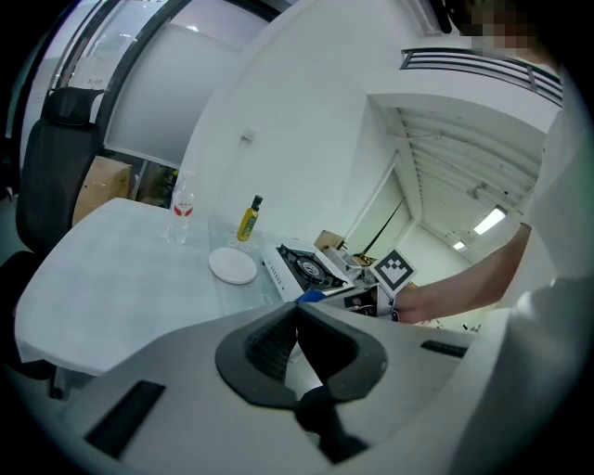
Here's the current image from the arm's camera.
When the blue cloth at pixel (311, 297) and the stove at pixel (303, 264) are compared by distance to the camera, the closer is the blue cloth.
The z-distance from the camera to the oil bottle at pixel (246, 220) is 55.0 cm.
The segment joining the blue cloth at pixel (311, 297) and pixel (282, 250) has a length of 25.2 cm.
In this image, the depth of pixel (282, 250) is roughly 50.6 cm.
Of pixel (342, 128) and pixel (229, 168), the shallower in depth is pixel (229, 168).
Along the camera's viewing axis, pixel (419, 257) is 395.2 cm out.
